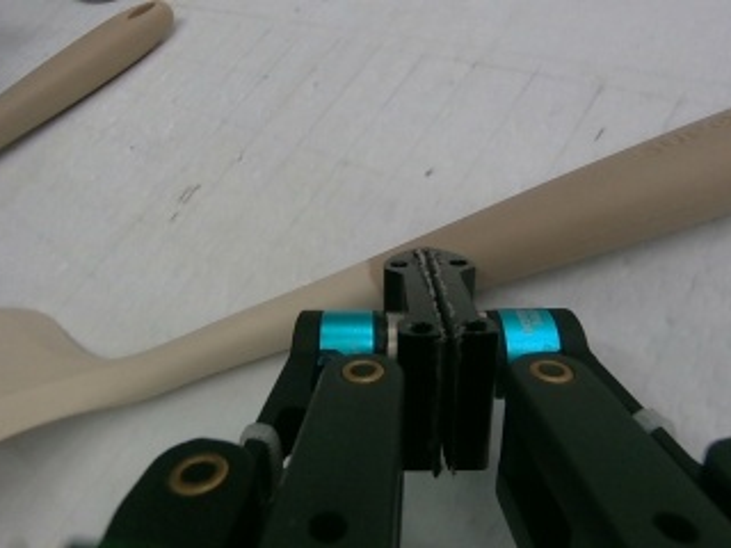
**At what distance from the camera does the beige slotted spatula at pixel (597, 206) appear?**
9 cm.

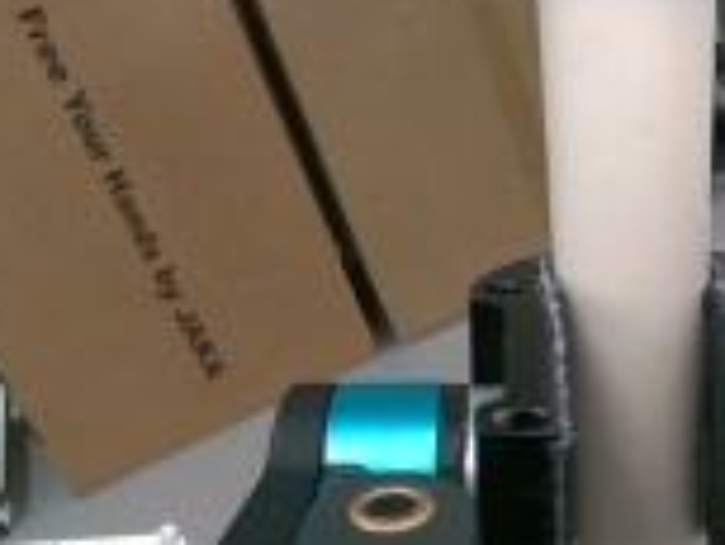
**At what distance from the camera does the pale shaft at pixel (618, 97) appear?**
9 cm.

